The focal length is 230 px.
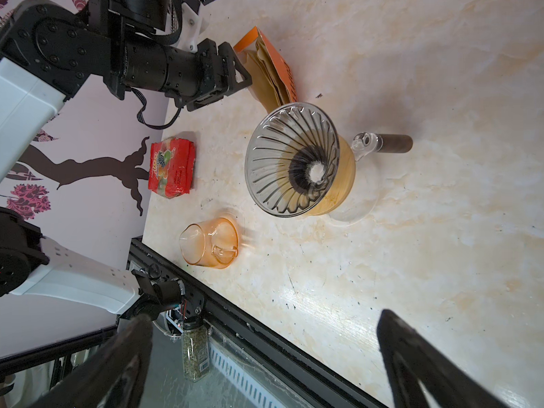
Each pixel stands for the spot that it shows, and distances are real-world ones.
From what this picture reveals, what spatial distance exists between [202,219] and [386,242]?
41.2cm

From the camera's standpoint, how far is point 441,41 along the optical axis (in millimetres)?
315

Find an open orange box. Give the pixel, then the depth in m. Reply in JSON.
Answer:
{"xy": [280, 67], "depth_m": 0.395}

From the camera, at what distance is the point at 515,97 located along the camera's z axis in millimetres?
271

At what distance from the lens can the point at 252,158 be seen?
262 mm

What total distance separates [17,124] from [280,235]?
37.0 centimetres

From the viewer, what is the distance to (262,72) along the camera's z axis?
38.5 cm

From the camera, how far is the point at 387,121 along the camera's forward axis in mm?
345

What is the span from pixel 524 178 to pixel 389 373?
30.4cm

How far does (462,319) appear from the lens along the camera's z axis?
285 mm

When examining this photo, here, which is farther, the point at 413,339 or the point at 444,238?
the point at 444,238

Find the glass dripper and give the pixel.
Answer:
(292, 165)

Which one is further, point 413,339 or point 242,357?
point 242,357

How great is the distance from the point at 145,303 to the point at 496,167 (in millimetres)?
594

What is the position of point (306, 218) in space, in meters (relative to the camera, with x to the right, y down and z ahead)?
(0.060, 0.023, 0.409)

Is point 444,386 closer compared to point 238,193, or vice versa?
point 444,386

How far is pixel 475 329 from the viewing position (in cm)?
27.8

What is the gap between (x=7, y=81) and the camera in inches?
7.52

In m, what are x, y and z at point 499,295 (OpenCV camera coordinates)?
(0.253, 0.095, 0.269)
